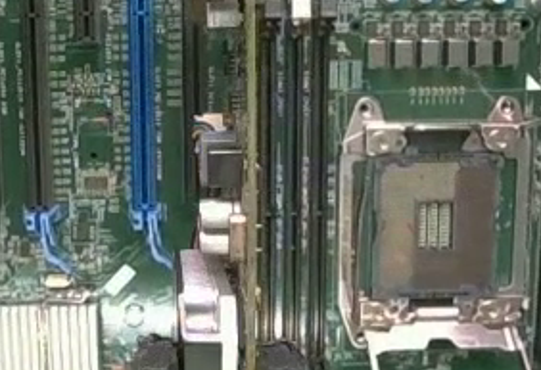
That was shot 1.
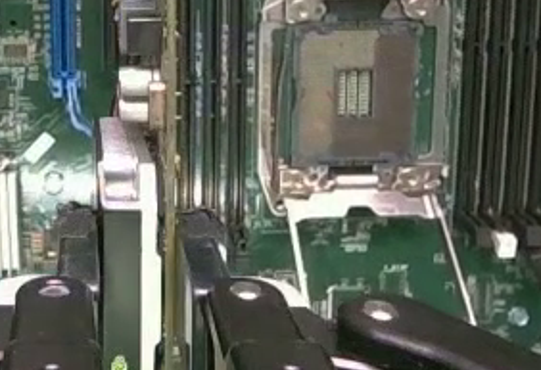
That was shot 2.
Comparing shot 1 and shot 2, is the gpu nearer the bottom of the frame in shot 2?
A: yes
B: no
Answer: B
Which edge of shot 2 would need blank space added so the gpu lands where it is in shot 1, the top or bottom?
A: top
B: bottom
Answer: A
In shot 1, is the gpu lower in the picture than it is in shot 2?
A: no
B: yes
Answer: B
